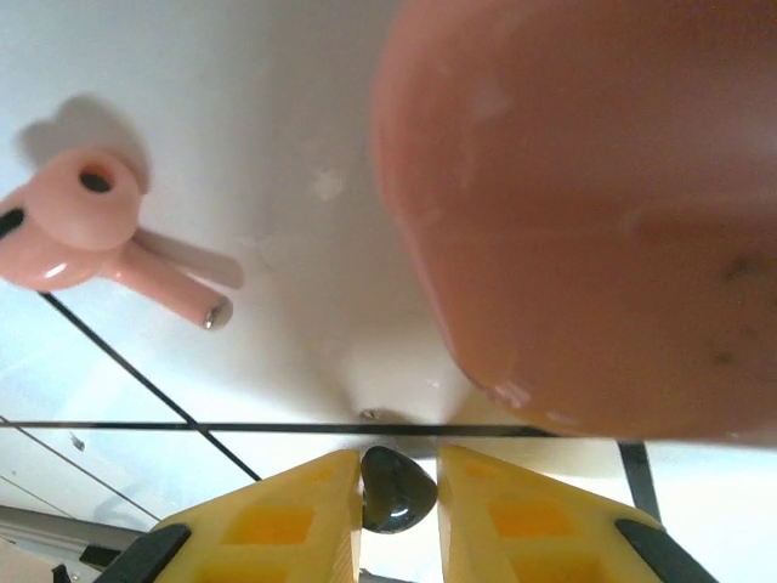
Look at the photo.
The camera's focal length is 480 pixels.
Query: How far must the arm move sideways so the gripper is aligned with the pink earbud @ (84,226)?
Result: Left: 40 millimetres.
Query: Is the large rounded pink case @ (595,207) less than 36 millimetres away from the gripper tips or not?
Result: No.
